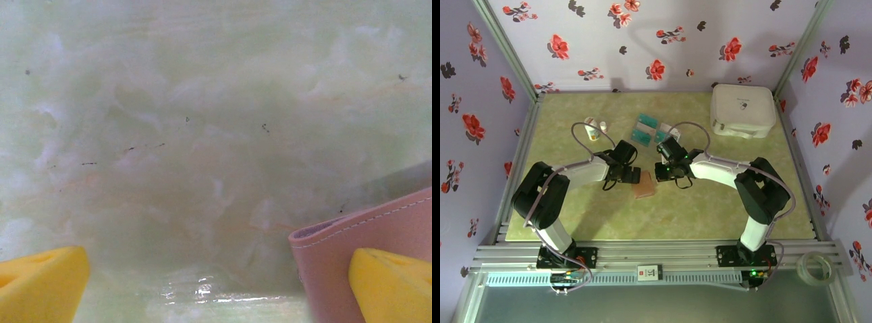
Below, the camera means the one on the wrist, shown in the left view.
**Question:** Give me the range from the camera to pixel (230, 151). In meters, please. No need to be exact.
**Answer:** 0.10 meters.

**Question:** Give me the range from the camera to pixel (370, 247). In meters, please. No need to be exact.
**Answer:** 0.09 meters.

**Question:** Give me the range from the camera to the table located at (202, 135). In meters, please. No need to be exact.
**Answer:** 0.10 meters.

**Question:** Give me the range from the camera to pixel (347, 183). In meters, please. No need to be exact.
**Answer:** 0.10 meters.

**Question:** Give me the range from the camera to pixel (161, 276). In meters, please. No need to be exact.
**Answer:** 0.10 meters.

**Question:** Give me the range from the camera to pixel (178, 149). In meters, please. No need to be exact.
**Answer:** 0.10 meters.

